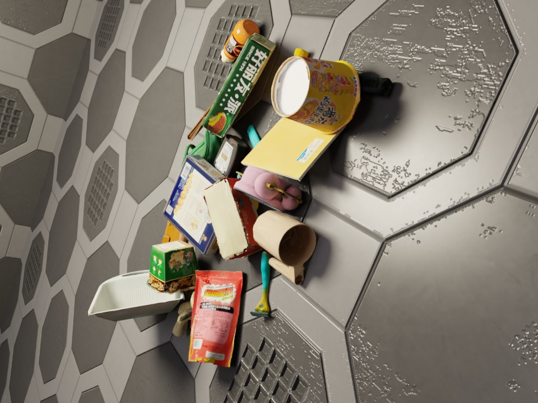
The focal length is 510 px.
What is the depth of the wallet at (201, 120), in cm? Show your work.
Opposite edges: (212, 106), (187, 138)
Actual size across the view ≈ 10.8 cm
Size in the image = √((212 - 187)² + (138 - 106)²) = 41 px
Depth = focal length × actual size / size in the image = 510 × 10.8 / 41 = 134.3 cm
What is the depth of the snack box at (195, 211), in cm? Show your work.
Opposite edges: (200, 157), (189, 242)
Actual size across the view ≈ 20.9 cm
Size in the image = √((200 - 189)² + (242 - 157)²) = 86 px
Depth = focal length × actual size / size in the image = 510 × 20.9 / 86 = 123.9 cm
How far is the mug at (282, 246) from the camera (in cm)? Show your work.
Opposite edges: (253, 225), (312, 255)
Actual size across the view ≈ 12.8 cm
Size in the image = √((312 - 253)² + (255 - 225)²) = 66 px
Depth = focal length × actual size / size in the image = 510 × 12.8 / 66 = 98.9 cm
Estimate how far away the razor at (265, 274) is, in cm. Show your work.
Opposite edges: (262, 252), (262, 316)
Actual size across the view ≈ 13.2 cm
Size in the image = 316 - 252 = 64 px
Depth = focal length × actual size / size in the image = 510 × 13.2 / 64 = 105.2 cm
